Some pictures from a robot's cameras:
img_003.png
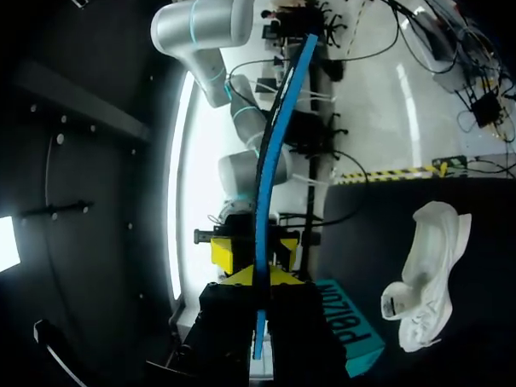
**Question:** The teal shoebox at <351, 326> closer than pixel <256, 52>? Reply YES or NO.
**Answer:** YES

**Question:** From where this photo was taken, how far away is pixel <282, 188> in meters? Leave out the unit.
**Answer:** 3.10

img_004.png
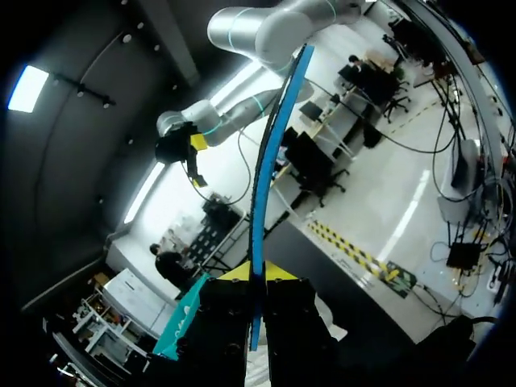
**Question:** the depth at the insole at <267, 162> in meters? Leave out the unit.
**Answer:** 0.08

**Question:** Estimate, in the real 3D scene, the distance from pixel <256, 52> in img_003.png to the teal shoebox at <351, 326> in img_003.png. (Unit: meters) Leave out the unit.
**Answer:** 4.36

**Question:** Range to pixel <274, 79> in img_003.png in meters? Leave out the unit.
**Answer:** 2.79

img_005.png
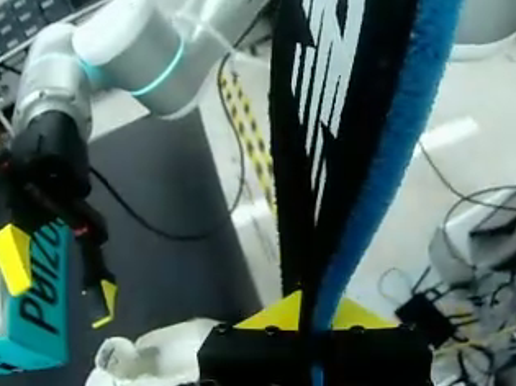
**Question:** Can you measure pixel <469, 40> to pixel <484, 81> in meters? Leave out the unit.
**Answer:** 2.14

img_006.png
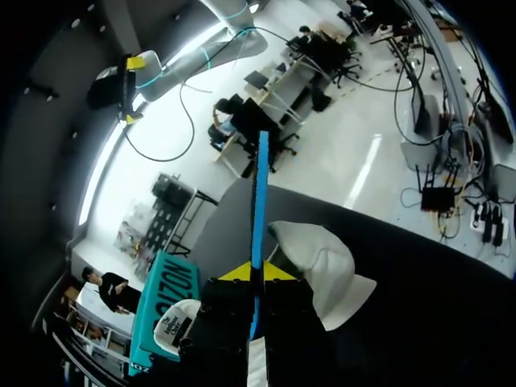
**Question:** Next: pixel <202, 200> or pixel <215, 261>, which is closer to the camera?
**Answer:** pixel <215, 261>

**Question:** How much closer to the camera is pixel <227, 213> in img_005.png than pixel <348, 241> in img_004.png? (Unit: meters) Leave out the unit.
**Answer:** 0.72

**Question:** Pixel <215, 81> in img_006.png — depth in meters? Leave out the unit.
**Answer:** 2.59

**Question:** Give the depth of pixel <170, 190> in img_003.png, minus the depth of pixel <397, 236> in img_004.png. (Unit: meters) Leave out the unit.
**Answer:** 1.76

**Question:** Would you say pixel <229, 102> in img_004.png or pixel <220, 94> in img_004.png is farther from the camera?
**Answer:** pixel <229, 102> in img_004.png

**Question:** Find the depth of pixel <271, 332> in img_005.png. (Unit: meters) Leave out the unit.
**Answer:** 0.09

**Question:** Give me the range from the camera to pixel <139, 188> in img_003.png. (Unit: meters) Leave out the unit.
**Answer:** 2.75

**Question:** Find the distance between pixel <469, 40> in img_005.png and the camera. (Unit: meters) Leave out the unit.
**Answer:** 0.19

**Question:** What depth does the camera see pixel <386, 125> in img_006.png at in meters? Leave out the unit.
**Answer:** 1.08

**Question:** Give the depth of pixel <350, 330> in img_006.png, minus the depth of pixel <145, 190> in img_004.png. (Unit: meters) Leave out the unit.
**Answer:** -2.54

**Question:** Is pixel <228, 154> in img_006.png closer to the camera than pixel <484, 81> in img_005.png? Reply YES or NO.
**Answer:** NO

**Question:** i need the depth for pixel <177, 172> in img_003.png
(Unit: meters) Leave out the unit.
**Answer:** 2.86

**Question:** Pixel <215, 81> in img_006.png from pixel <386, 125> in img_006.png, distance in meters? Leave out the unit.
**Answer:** 2.89

